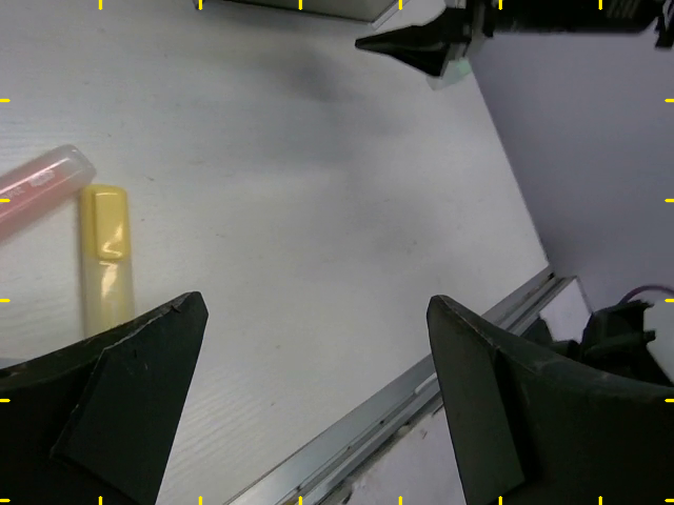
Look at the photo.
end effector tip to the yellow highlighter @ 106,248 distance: 13.4 centimetres
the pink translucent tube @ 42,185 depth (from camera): 20.9 centimetres
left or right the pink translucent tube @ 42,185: left
